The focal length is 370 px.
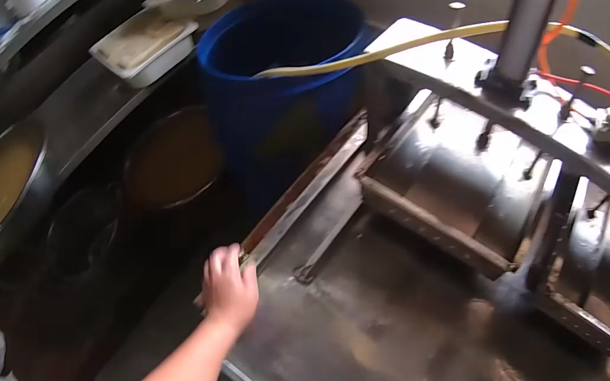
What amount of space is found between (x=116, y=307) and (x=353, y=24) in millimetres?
1587

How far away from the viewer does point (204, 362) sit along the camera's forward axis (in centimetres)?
45.3

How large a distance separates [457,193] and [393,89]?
347 millimetres

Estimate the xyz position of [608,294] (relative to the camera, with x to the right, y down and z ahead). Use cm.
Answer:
(59.6, 18.8, 51.1)

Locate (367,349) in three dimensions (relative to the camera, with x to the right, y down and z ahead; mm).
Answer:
(115, 294, 628)

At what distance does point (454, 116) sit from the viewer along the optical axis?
800 millimetres

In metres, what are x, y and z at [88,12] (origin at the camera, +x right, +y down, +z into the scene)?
(-1.088, -0.914, 1.436)

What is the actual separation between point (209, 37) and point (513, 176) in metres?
0.93

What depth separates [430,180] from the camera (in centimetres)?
70.3

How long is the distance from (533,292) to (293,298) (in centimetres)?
52.4

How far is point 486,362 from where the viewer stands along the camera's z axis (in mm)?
592

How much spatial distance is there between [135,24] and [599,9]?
5.681ft

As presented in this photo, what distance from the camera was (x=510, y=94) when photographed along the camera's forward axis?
555 millimetres

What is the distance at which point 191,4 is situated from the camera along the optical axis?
1.13m

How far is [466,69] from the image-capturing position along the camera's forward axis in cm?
62.2

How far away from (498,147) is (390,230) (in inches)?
12.13

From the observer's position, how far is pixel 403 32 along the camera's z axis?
67.4cm

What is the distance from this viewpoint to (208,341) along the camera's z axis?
0.48m
